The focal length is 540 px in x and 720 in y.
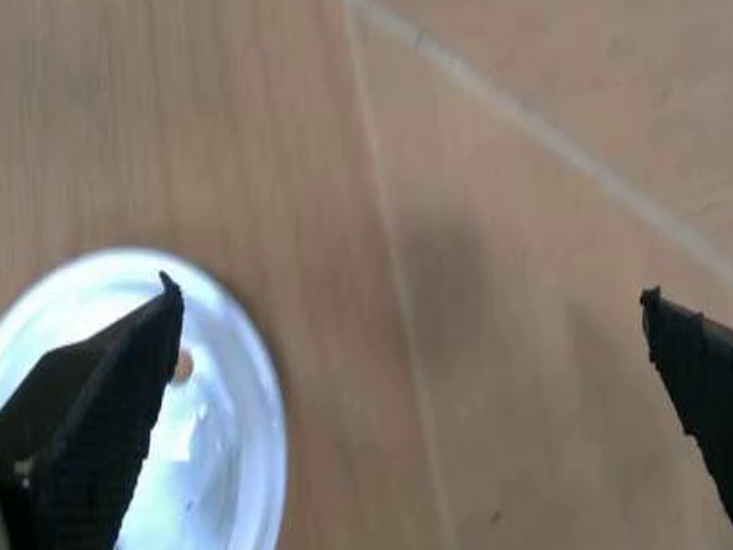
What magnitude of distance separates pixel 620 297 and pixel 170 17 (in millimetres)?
183

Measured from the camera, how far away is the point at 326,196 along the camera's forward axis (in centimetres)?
18.8

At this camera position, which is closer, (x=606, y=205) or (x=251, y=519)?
(x=251, y=519)

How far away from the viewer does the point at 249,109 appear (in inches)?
7.70

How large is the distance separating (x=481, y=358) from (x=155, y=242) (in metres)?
0.115

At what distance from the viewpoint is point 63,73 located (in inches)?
7.71

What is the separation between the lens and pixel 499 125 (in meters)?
0.199

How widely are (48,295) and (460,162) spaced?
0.470ft

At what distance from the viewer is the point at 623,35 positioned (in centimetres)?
21.2

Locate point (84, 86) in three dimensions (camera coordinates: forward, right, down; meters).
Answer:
(0.195, -0.104, -0.052)

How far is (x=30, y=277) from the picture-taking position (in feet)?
0.578

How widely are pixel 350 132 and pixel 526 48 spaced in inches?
2.91

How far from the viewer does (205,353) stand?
6.55 inches

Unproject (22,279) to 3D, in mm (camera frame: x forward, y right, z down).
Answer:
(176, -117, 1)

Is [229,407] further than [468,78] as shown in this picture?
No

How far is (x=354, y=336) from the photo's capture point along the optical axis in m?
0.177

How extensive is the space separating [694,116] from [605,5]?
0.155ft

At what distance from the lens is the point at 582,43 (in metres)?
0.210

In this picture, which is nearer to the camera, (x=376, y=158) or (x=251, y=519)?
(x=251, y=519)

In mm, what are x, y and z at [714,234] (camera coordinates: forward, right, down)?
(192, 125, -11)

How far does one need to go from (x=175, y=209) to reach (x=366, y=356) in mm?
77
